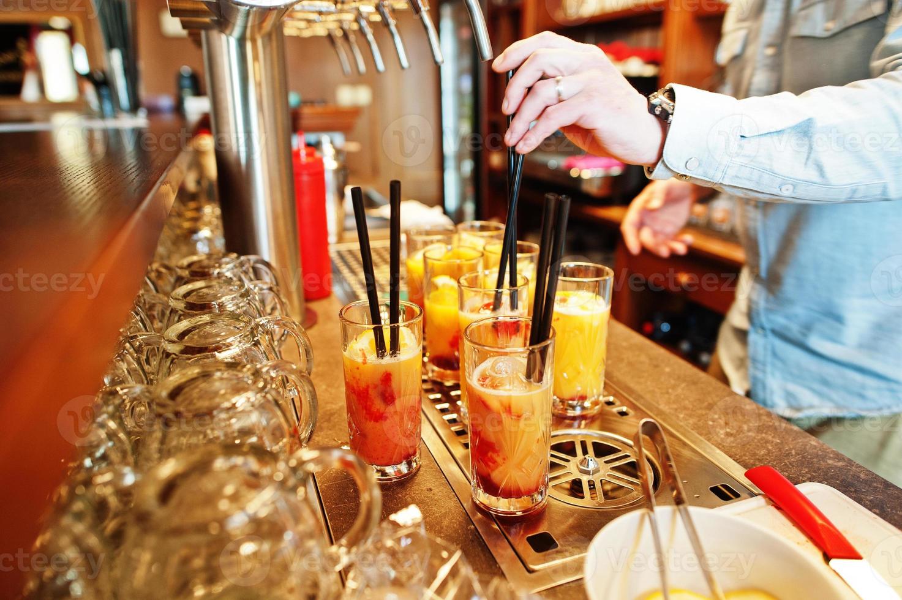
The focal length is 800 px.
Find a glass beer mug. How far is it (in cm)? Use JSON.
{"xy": [206, 346], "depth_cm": 53.1}
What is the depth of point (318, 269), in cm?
102.4
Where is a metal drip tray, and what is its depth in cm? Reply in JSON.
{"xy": [573, 468], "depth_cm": 62.5}
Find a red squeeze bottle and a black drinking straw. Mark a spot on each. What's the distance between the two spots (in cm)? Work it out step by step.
Red squeeze bottle: at (312, 220), depth ≈ 100.5 cm
Black drinking straw: at (509, 222), depth ≈ 65.2 cm
Gap in the image plane ≈ 22.6 cm
Depth gap = 100.5 − 65.2 = 35.3 cm
Total distance = √(gap in the image plane² + depth gap²) = √(22.6² + 35.3²) = 41.9 cm
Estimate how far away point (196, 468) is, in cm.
38.4
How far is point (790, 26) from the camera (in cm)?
87.9
